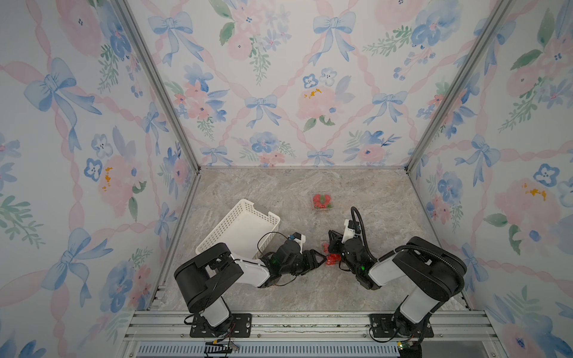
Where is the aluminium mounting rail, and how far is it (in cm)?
(280, 335), 74.8 cm
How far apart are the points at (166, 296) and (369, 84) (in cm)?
114.7
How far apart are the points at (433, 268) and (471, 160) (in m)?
0.594
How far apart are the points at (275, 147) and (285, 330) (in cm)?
81.3
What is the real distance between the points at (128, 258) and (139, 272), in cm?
9.0
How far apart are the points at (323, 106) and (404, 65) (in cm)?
34.2
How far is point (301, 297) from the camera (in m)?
0.823
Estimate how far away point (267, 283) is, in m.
0.670
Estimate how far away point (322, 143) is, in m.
1.157
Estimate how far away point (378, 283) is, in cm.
66.7
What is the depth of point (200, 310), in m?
0.466
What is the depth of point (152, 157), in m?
0.885
